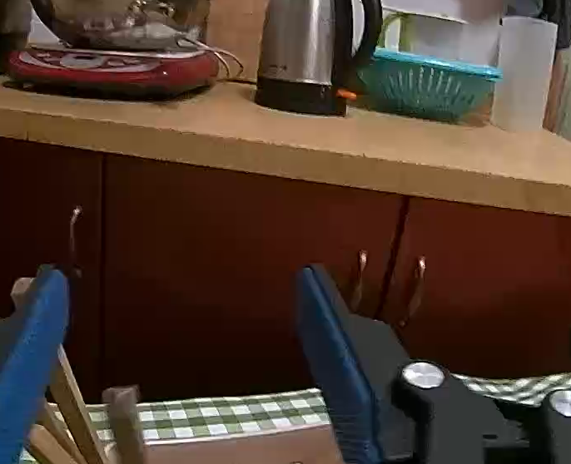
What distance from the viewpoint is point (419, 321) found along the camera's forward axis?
2.154 feet

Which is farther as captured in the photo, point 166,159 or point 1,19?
point 1,19

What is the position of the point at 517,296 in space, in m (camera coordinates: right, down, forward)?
(0.314, 0.095, 0.641)

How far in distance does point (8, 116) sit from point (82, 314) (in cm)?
29.2

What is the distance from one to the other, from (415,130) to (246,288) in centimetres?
34.8

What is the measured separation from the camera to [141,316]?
2.192ft

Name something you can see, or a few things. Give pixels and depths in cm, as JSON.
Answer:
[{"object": "kettle", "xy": [309, 37], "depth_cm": 72.3}, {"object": "wok", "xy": [117, 2], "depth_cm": 67.9}, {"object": "teal colander", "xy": [429, 81], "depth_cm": 81.6}]

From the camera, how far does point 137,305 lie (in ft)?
2.17

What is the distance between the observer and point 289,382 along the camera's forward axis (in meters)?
0.69

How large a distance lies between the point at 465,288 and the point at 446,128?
1.019ft

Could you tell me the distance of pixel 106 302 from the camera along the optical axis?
2.181ft

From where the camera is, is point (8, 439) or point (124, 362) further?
point (124, 362)

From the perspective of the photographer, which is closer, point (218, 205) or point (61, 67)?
point (218, 205)

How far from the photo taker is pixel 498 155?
2.204ft

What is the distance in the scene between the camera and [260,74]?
77.1 centimetres

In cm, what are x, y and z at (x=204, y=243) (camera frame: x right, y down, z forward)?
(-9.8, 1.4, 62.3)

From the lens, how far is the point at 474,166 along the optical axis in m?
0.58

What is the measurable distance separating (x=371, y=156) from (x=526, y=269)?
0.27 m
